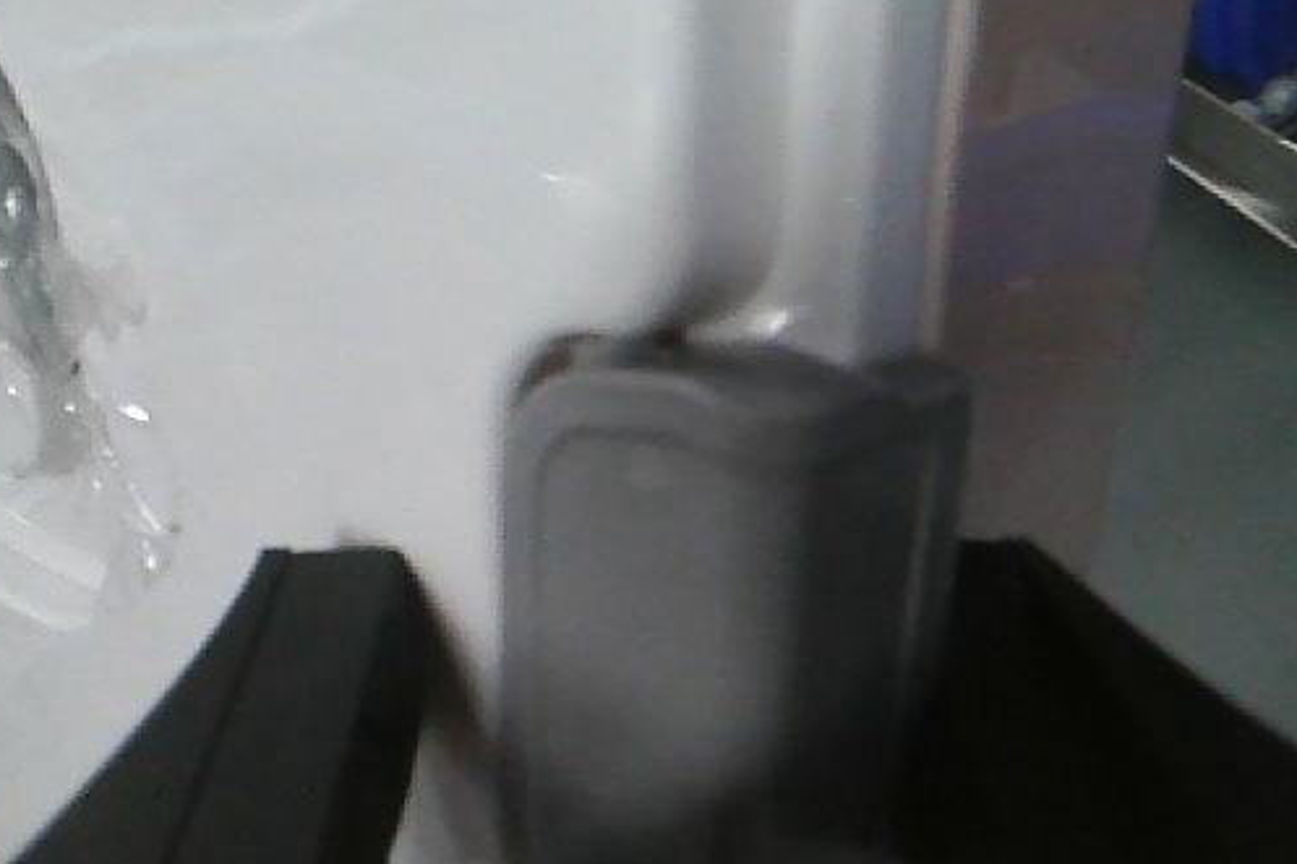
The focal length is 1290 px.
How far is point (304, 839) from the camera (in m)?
0.07
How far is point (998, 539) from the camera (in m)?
0.10
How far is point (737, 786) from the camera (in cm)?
8.8
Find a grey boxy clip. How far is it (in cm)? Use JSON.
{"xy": [732, 512], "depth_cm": 7.9}
